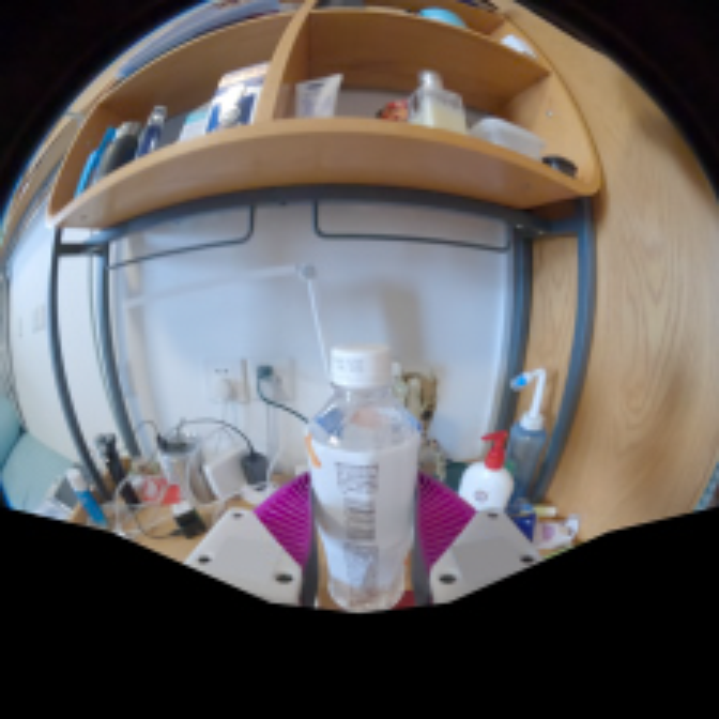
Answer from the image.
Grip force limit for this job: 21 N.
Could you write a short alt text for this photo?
A robot gripper holds a capped bottle at a cluttered desk beneath a wooden shelf unit.
How far is the spot at 274,284 from the spot at 277,213, in cm? Answer in JSON.
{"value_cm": 12.6}
quick q: the white spray bottle near 492,476 under 74 cm from the cam? Answer in JSON.
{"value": true}
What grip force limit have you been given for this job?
My grip force limit for this job is 21 N.
What's the depth of the spot at 242,316 in this frame, in cm? Answer in JSON.
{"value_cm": 45.7}
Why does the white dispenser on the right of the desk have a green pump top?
The pump top on that white dispenser is actually red, not green.
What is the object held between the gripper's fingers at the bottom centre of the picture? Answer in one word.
Bottle
Roughly how far is the wooden shelf near 322,168 from the white spray bottle near 492,476 in the actual scene, in cm? Answer in JSON.
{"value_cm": 42.3}
